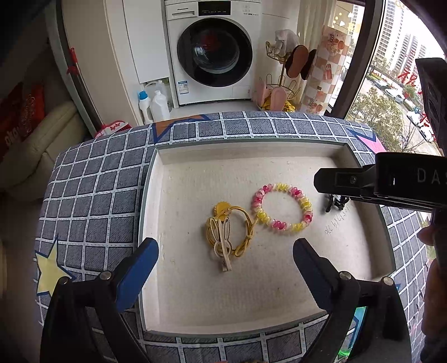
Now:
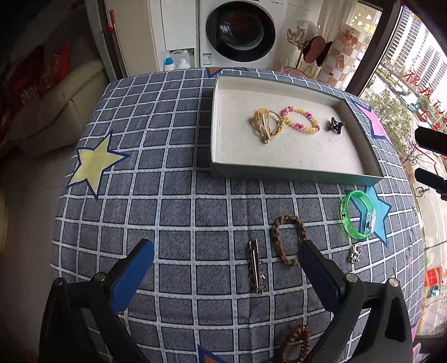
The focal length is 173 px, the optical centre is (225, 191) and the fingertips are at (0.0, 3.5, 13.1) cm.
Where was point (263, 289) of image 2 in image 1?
out of view
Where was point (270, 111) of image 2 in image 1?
[233, 208]
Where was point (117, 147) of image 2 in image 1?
[64, 262]
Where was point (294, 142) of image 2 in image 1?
[270, 257]
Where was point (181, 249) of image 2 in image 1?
out of view
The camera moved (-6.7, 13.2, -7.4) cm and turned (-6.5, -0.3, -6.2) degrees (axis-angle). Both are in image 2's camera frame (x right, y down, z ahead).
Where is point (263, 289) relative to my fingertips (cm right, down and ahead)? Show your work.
In image 1: out of view, so can't triangulate
Estimated depth ≈ 16.8 cm
Right of the camera ≈ 4.2 cm
Down from the camera ≈ 11.0 cm
From the fingertips = (right, down, depth) − fingertips = (4.2, 11.0, 16.8) − (0.0, 3.5, 13.1) = (4.2, 7.5, 3.7) cm
Between the fingers? no
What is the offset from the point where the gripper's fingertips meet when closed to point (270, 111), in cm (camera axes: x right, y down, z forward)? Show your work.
In image 1: (233, 208)
Lens distortion: too large to triangulate
Estimated depth ≈ 26.3 cm
Right of the camera ≈ 7.6 cm
Down from the camera ≈ -13.4 cm
From the fingertips = (right, down, depth) − fingertips = (7.6, -13.4, 26.3) − (0.0, 3.5, 13.1) = (7.6, -16.9, 13.2) cm
Between the fingers? no
